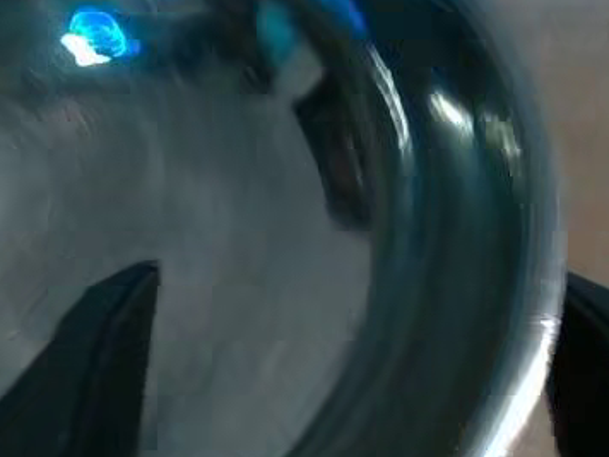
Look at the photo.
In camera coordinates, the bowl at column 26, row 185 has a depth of 6.4 inches.
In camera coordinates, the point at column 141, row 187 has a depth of 6.2 inches.
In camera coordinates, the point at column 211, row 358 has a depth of 5.5 inches.
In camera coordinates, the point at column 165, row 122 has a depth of 6.3 inches.
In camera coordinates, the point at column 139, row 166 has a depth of 6.3 inches.
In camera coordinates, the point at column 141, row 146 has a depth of 6.3 inches.
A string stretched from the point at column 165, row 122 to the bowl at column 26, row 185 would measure 1.5 inches.
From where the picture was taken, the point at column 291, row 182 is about 5.9 inches away.
